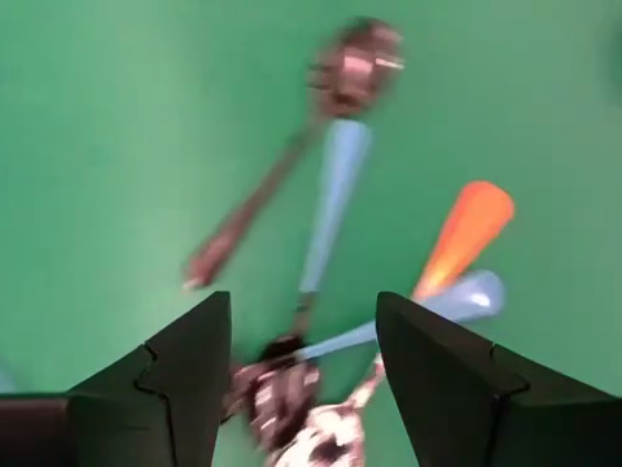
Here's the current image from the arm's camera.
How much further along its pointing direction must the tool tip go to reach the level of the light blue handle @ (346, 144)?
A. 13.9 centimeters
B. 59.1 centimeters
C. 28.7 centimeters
A.
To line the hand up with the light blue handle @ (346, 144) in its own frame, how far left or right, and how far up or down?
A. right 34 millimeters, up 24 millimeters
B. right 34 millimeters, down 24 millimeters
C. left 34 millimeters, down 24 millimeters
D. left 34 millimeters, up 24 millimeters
A.
